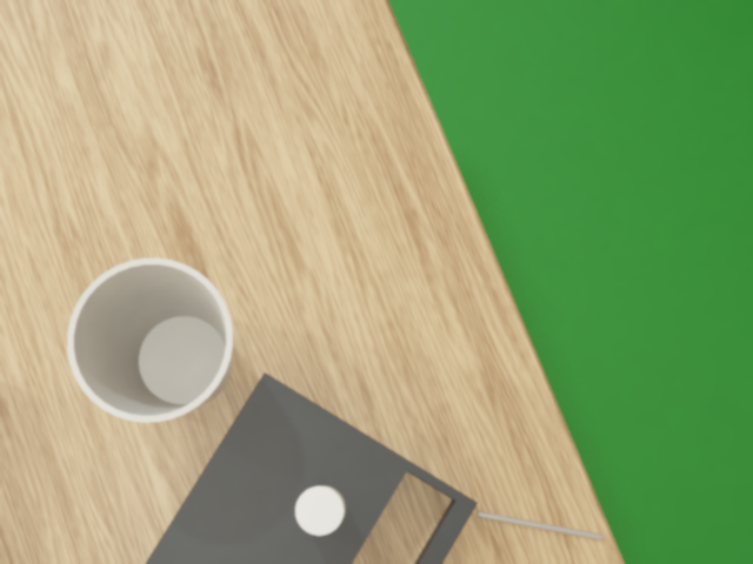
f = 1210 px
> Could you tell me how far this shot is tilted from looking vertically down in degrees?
9
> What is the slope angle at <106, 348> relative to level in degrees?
83
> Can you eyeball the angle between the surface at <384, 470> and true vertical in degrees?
90
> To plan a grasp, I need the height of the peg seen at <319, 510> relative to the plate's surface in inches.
1.7
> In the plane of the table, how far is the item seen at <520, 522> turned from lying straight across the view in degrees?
11
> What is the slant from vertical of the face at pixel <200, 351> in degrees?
90
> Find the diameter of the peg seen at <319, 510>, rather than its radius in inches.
0.9
